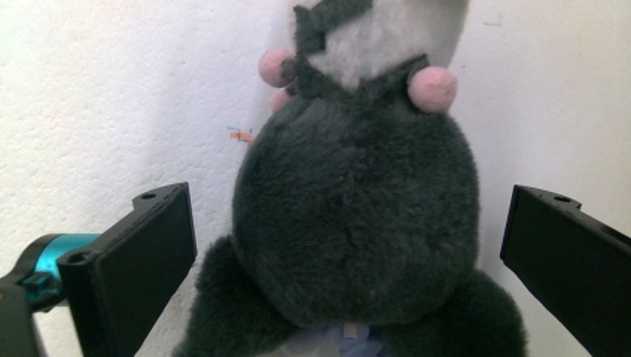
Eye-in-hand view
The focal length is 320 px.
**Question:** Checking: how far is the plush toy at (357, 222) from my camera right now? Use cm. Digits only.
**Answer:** 6.5

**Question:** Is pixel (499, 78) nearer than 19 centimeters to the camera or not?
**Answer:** Yes.

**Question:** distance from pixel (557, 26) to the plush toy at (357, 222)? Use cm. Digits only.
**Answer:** 12.0

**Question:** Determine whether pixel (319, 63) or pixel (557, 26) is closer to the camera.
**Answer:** pixel (319, 63)

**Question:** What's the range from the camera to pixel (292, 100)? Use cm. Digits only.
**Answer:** 7.9

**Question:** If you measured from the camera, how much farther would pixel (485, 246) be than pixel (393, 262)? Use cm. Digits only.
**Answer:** 5.1

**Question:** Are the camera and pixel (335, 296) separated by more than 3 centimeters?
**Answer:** Yes.

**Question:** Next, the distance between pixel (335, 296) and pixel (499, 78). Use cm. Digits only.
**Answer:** 10.3

